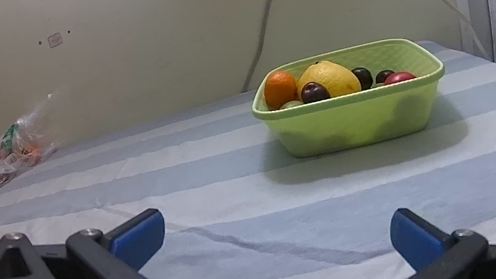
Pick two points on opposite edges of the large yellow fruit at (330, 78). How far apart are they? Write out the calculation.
Real size ≈ 5.7 cm
Edges: (299, 78), (357, 79)
Apparent size = sqrt((357 - 299)^2 + (79 - 78)^2) = 58 px
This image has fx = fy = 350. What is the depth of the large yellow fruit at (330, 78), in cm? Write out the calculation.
Depth = focal length * real size / apparent size = 350 * 5.7 / 58 = 34.4 cm
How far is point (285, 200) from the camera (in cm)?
25.9
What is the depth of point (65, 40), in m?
0.565
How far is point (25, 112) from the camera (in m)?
0.616
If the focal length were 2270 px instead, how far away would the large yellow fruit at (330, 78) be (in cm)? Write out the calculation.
Depth = focal length * real size / apparent size = 2270 * 5.7 / 58 = 223.1 cm
